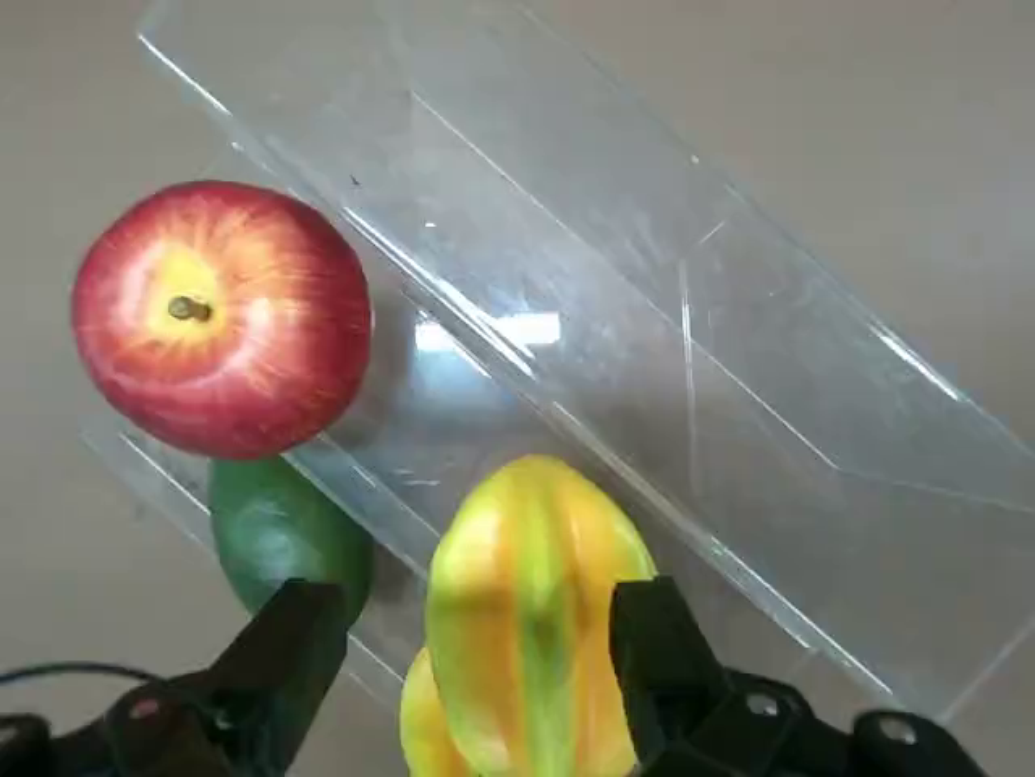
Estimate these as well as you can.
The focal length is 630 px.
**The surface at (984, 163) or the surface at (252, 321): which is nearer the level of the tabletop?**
The surface at (984, 163) is lower.

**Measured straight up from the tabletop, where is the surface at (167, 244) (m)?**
It's 0.160 m up.

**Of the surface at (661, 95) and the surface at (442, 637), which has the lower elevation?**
The surface at (661, 95) is lower.

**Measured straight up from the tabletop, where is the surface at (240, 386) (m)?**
It's 0.161 m up.

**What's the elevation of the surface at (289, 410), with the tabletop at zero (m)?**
It's 0.153 m up.

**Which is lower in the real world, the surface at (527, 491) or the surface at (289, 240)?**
It's the surface at (527, 491).

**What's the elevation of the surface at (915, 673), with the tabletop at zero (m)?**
Its height is 0.149 m.

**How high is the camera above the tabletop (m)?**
It's 0.318 m up.

